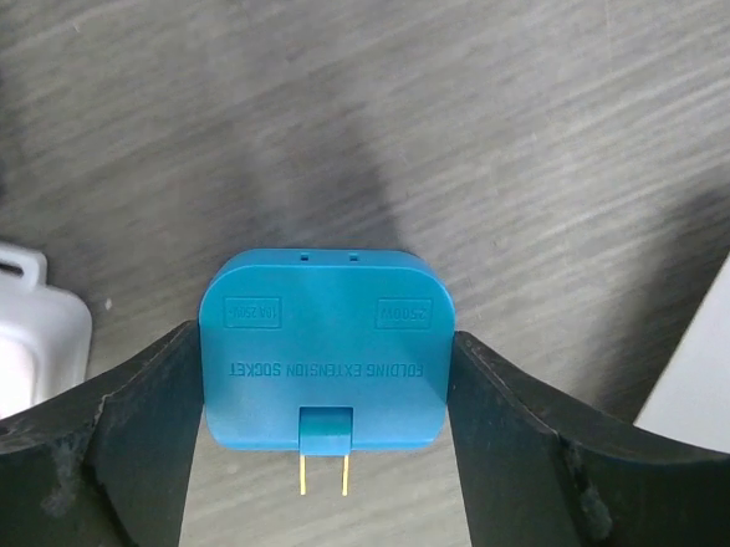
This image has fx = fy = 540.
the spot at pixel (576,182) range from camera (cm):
14.8
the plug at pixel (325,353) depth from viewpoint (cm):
13.4
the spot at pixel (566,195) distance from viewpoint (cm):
14.9
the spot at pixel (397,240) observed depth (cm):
14.9
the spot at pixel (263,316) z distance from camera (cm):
13.1
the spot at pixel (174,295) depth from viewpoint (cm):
14.8
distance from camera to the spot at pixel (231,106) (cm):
13.4
